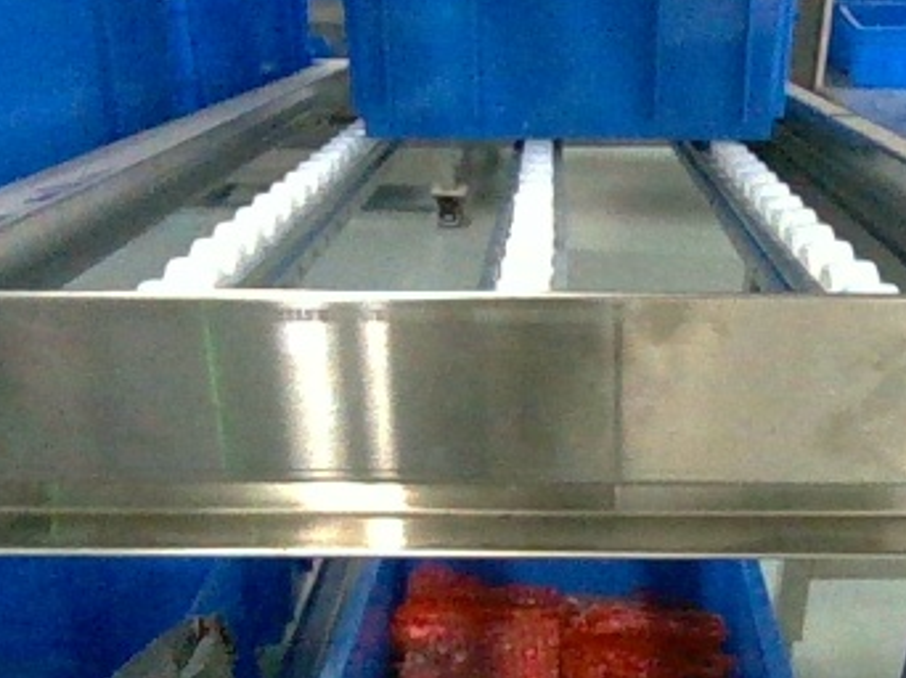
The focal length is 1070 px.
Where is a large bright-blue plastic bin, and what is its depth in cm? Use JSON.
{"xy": [512, 19], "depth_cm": 77.4}
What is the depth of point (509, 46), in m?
0.782
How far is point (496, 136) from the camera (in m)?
0.814
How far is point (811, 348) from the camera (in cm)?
34.2
